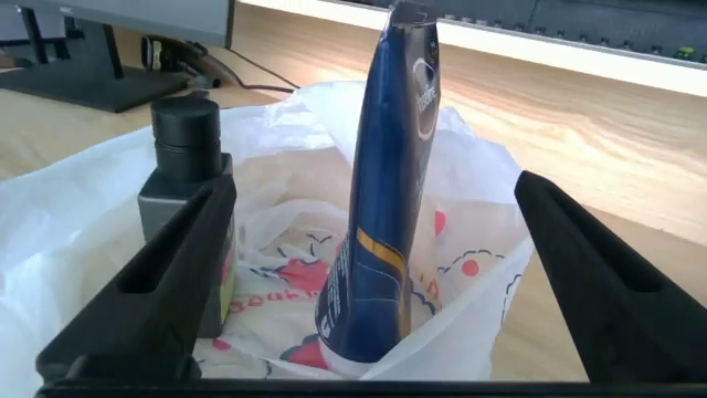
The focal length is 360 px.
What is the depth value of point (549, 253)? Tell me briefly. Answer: The camera is 0.101 m from point (549, 253).
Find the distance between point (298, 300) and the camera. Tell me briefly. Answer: Approximately 0.258 m.
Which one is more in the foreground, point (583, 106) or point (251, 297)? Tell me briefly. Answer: Point (251, 297), by the look of it.
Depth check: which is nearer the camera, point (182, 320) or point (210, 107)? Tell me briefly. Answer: Point (182, 320) is nearer the lens.
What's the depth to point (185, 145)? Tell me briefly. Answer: Approximately 0.177 m.
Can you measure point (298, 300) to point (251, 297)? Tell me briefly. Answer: They're about 0.034 m apart.
